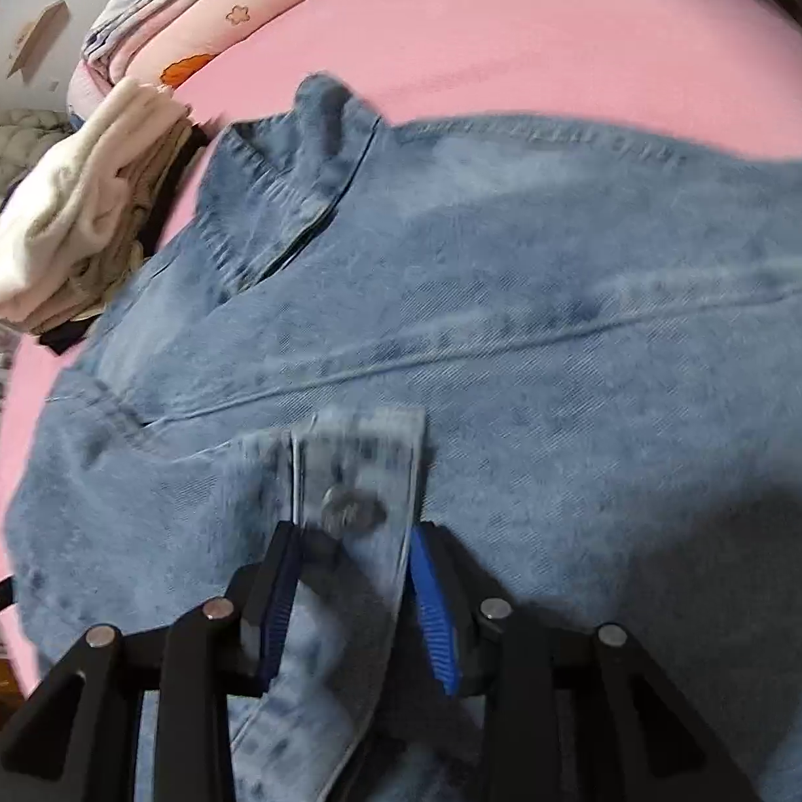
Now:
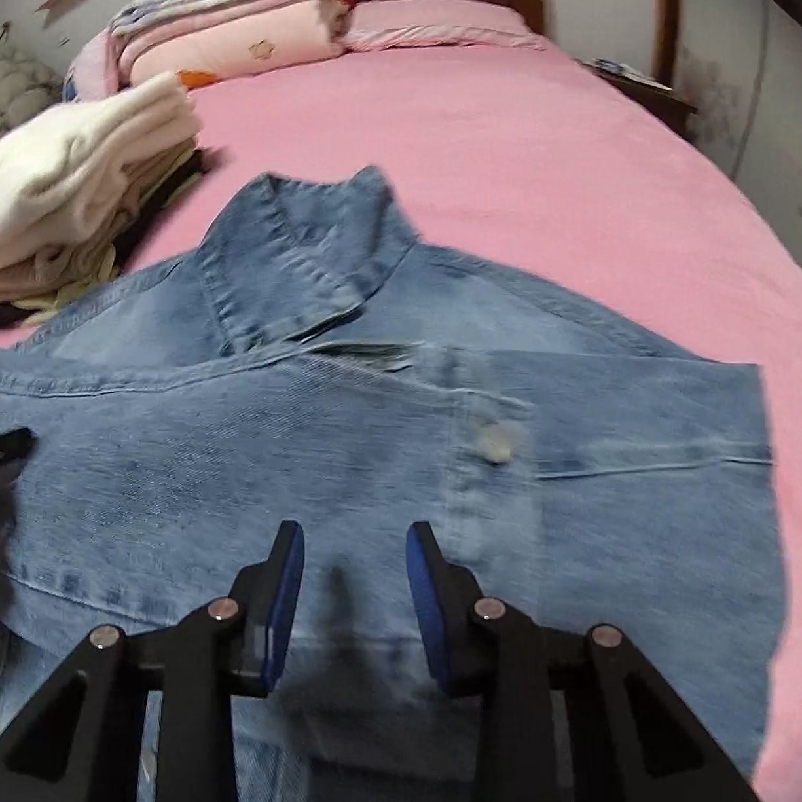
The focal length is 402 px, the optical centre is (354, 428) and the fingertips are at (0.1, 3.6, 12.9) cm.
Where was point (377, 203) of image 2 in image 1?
[325, 106]
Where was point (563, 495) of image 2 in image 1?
[580, 362]
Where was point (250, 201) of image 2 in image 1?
[227, 154]
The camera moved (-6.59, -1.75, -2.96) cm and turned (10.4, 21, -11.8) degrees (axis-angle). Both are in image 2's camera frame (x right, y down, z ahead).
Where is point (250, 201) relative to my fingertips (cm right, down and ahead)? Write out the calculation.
In image 1: (227, 154)
Lens distortion: noticeable, but triangulation still works here
Without the rotation = (227, 154) rotated by (-10.4, -21, 11.8) degrees = (124, 179)
Parallax in x = 124 − 250 = -126 px
Pixels from centre = 124 − 354 = -230 px
Depth = (focal length × move right − pixels from centre × move ahead) / parallax = (402 × (-6.59) − (-230) × (-2.96)) / (-126) = (-2649.18 − 680.8) / (-126) = -3329.98 / (-126) = 26.4 cm
Right of the camera ≈ -7.9 cm
Down from the camera ≈ -17.3 cm
From the fingertips = (right, down, depth) − fingertips = (-7.9, -17.3, 26.4) − (0.1, 3.6, 12.9) = (-8.0, -20.9, 13.5) cm
Between the fingers? no
